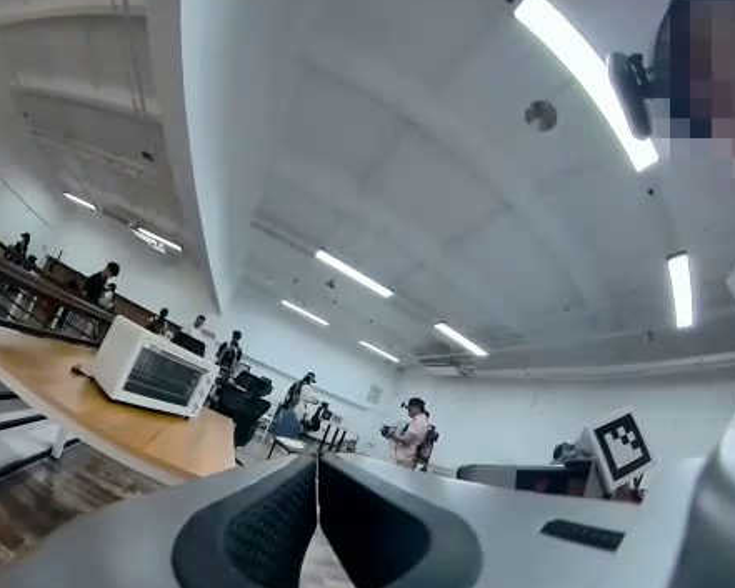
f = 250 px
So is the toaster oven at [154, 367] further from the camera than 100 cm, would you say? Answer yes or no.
no
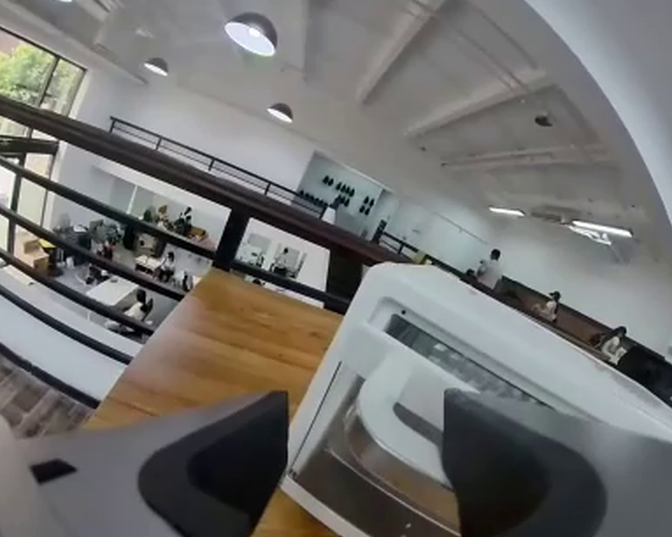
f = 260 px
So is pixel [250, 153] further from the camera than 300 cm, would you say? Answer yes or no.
yes
